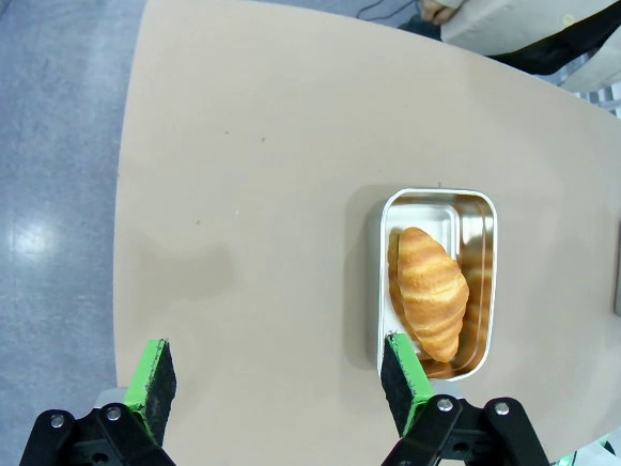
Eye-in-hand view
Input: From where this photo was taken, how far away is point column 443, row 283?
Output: Roughly 34.9 cm.
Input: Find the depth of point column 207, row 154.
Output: Roughly 33.7 cm.
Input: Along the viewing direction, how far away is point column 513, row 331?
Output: Roughly 43.6 cm.
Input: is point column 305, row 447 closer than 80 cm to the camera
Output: Yes.
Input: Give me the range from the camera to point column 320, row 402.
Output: Roughly 37.7 cm.
